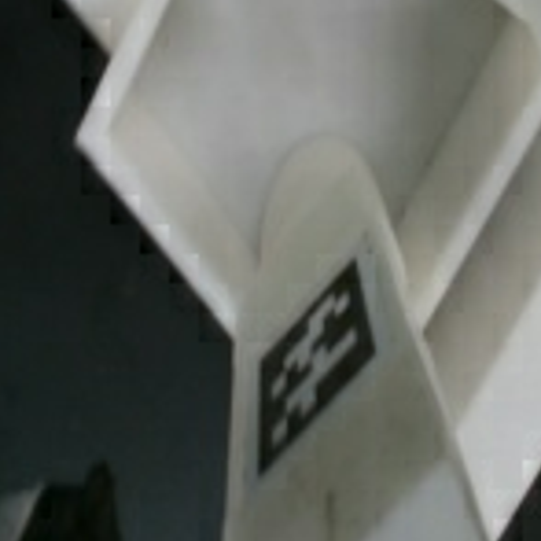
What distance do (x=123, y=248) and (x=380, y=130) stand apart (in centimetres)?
6.8

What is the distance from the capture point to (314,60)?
141 millimetres

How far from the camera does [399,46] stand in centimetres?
14.1

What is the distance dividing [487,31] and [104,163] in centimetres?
9.3

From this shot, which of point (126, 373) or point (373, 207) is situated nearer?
point (373, 207)

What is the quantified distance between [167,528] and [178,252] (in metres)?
0.065

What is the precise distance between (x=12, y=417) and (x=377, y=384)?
0.385ft

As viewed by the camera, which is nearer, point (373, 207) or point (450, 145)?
point (373, 207)

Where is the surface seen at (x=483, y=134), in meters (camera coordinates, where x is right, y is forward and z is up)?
(0.051, 0.134, 0.018)

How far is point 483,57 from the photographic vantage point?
143 mm

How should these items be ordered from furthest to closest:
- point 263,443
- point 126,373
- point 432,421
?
point 126,373 > point 263,443 > point 432,421

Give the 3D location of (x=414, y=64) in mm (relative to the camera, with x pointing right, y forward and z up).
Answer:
(36, 142, 29)

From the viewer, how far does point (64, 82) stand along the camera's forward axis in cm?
14.3

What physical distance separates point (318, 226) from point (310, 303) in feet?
0.057

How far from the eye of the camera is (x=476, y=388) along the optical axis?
0.423 feet

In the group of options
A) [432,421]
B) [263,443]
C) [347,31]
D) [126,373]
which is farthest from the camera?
[126,373]

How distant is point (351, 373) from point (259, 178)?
0.067 metres

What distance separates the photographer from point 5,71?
14.2 centimetres

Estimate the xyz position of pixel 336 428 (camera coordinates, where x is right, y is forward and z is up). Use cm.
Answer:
(0.9, 8.1, -1.2)

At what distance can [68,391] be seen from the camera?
0.528 ft

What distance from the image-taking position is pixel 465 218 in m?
0.129

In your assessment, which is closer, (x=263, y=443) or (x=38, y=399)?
(x=263, y=443)

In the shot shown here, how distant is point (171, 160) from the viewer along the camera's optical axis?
0.462ft
